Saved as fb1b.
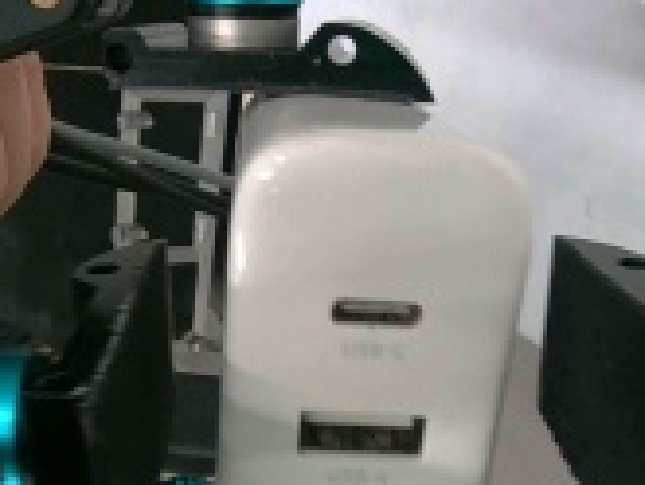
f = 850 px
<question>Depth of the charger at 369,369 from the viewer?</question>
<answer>around 8.7 centimetres</answer>
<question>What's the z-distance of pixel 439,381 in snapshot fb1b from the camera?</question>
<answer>around 8.7 centimetres</answer>
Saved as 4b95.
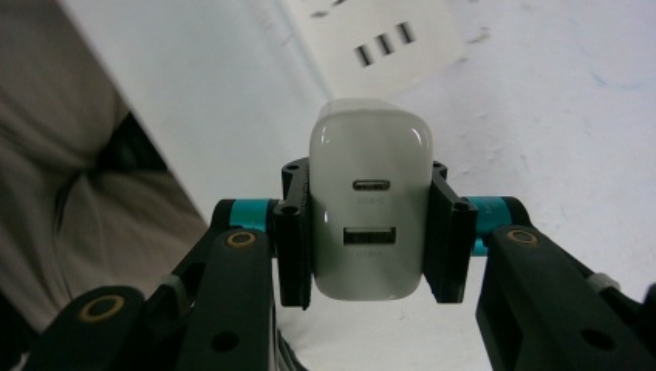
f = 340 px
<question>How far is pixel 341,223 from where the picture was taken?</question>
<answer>around 9.5 centimetres</answer>
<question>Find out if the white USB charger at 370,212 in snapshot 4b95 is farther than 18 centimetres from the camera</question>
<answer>no</answer>
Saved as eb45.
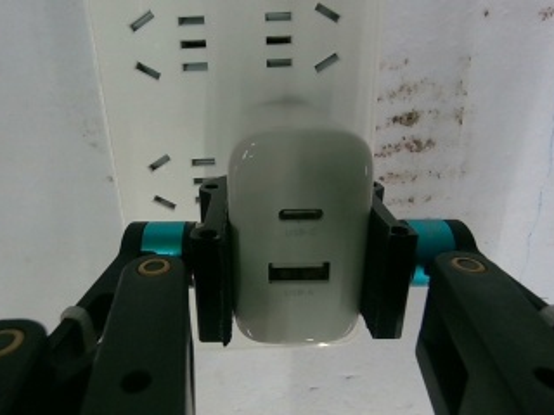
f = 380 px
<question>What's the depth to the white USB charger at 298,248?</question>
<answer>around 8.7 centimetres</answer>
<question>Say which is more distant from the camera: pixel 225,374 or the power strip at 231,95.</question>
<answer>pixel 225,374</answer>
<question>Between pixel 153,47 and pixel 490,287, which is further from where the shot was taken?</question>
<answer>pixel 153,47</answer>
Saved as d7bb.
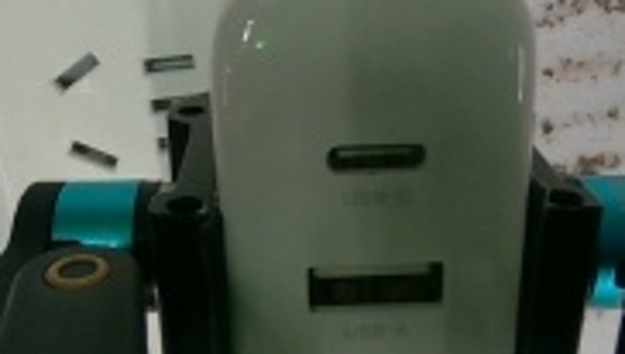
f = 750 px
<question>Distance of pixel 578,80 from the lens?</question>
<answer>around 14.9 centimetres</answer>
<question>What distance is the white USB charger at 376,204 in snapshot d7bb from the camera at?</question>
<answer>around 7.7 centimetres</answer>
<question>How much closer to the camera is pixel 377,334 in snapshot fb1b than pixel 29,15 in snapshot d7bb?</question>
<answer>2.3 centimetres</answer>
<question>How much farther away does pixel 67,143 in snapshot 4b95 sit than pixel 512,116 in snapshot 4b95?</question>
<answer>around 17.0 centimetres</answer>
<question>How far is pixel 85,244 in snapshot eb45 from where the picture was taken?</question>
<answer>around 15.8 centimetres</answer>
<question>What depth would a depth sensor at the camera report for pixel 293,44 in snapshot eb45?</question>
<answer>around 11.1 centimetres</answer>
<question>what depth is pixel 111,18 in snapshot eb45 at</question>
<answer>around 10.5 centimetres</answer>
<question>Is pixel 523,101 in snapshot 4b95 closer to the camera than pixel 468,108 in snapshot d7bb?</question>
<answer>no</answer>
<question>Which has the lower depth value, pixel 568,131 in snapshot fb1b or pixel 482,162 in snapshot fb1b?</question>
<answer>pixel 482,162 in snapshot fb1b</answer>
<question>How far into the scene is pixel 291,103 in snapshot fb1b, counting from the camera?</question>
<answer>around 9.0 centimetres</answer>
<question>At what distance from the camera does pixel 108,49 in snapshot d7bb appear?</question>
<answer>around 11.1 centimetres</answer>
